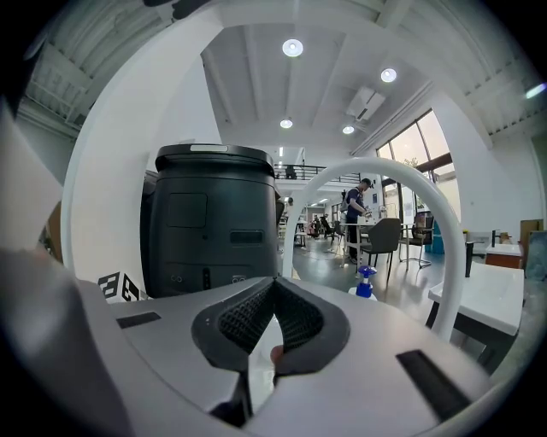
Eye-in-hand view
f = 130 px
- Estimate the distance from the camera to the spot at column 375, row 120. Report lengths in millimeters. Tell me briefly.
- Roughly 3584 mm from the viewpoint.
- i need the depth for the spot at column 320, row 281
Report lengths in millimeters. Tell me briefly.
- Approximately 1677 mm.
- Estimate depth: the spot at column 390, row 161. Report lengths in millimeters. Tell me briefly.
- 80 mm, roughly.
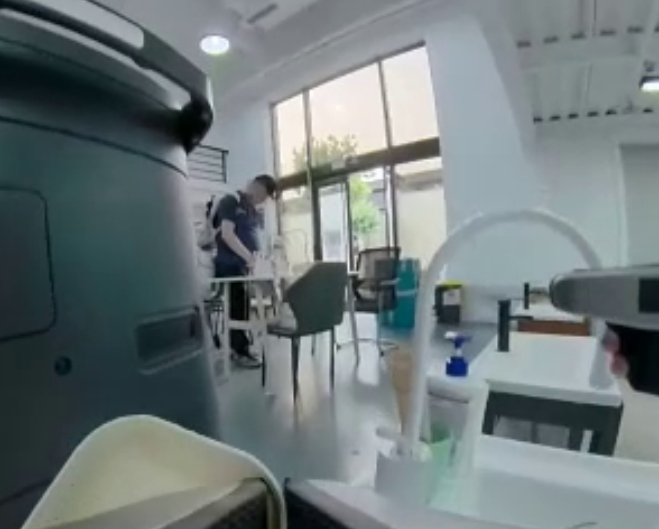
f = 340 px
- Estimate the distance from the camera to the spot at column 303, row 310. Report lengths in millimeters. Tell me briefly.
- Roughly 1871 mm from the viewpoint.
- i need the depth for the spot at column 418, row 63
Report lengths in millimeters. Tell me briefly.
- Approximately 4956 mm.
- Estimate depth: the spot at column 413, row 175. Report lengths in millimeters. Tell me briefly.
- 5160 mm, roughly.
